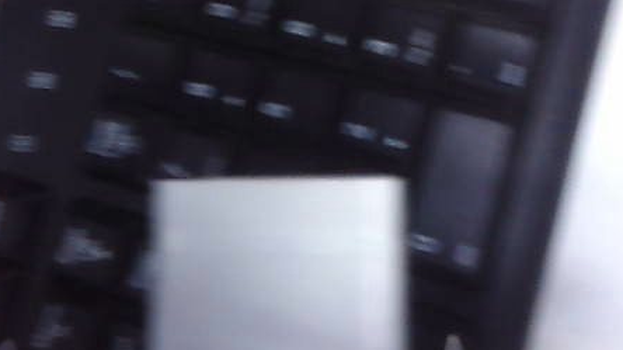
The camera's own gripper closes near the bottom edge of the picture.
| the keyboard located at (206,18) distance (gripper tips) | 7.7cm. |
